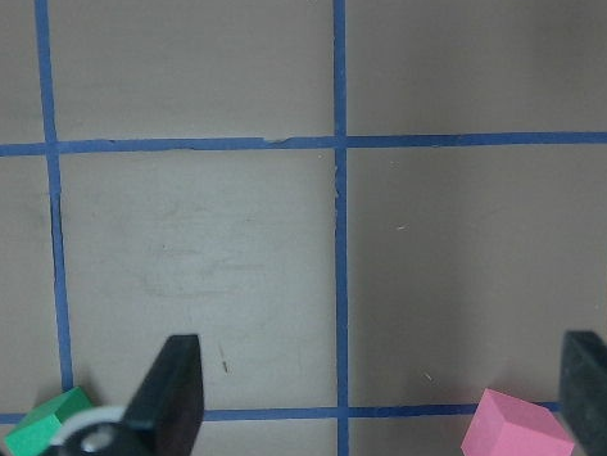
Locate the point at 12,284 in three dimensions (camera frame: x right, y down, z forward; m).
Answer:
(-0.247, 0.047, 0.527)

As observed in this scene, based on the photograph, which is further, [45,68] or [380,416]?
[380,416]

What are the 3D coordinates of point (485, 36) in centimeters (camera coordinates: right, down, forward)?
(14.8, -15.6, 47.5)

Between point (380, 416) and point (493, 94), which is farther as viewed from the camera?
point (380, 416)

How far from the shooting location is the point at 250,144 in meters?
0.498

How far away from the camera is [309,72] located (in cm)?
48.6

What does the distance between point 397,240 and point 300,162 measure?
105 millimetres

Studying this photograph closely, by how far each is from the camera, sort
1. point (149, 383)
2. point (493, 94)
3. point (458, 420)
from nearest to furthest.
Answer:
point (149, 383)
point (493, 94)
point (458, 420)

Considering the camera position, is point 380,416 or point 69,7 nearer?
point 69,7

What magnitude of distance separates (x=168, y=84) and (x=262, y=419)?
29.8 cm

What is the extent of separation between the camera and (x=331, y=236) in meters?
0.508

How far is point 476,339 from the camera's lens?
1.701ft

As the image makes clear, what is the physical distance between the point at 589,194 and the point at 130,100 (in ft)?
1.282

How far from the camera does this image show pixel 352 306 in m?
0.518

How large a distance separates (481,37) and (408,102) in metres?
0.079

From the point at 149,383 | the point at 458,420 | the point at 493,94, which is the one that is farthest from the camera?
the point at 458,420

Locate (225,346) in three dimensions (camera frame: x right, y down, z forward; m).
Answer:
(-0.067, 0.102, 0.529)

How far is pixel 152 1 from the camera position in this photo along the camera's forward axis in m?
0.482

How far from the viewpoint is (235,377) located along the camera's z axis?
1.749 feet

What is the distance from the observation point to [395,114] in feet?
1.604

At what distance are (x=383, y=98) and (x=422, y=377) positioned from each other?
0.243 m

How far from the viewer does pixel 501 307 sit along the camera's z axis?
0.513 m
